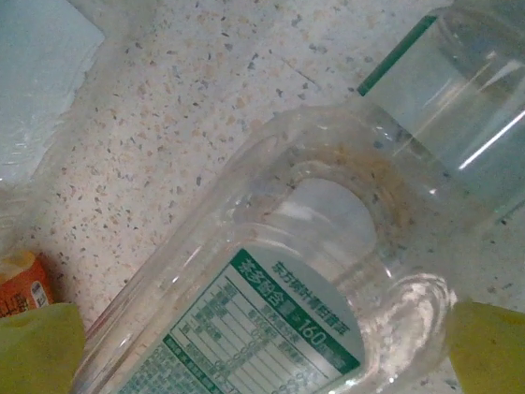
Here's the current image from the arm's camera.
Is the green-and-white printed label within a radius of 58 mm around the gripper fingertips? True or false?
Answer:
True.
